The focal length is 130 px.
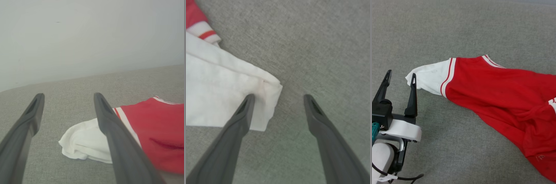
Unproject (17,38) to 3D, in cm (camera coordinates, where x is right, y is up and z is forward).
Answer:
(-29.5, 21.4, 45.6)

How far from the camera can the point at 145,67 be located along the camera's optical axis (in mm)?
575

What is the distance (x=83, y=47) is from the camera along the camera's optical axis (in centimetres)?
50.1

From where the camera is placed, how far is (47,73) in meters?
0.552

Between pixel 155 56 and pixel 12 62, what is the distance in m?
0.617

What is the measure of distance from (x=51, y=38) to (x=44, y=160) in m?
0.434

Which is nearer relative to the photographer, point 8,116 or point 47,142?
point 47,142

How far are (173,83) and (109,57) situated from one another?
0.277 meters

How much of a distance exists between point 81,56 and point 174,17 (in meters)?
0.365

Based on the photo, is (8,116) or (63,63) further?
(63,63)

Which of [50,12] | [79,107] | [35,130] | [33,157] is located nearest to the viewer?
[35,130]

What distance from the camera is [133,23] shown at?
471 mm

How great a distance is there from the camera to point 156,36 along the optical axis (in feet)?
1.654

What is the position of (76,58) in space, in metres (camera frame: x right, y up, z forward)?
(-0.065, 0.143, 0.525)

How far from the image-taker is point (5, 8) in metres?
0.394

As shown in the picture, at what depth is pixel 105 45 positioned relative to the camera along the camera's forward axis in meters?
0.506

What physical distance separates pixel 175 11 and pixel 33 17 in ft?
1.669

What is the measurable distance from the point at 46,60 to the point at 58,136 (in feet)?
1.292

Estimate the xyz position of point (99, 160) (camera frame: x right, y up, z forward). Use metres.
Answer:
(0.010, -0.098, 0.182)

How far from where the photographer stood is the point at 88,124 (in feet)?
0.734

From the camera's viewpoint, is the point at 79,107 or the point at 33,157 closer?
the point at 33,157

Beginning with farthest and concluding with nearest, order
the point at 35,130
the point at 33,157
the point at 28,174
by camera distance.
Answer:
the point at 33,157, the point at 28,174, the point at 35,130

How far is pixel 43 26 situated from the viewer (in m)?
0.442
